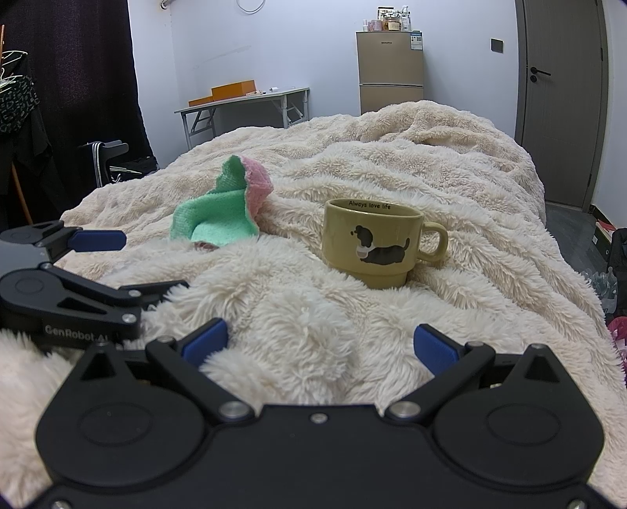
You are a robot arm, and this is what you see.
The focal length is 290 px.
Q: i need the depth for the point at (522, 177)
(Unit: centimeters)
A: 52cm
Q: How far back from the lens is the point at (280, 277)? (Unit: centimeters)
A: 19cm
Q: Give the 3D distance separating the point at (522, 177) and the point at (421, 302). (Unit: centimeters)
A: 54cm
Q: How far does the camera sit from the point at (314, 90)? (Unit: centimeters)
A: 193cm
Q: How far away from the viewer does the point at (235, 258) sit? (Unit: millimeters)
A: 195mm
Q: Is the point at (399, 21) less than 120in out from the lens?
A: yes
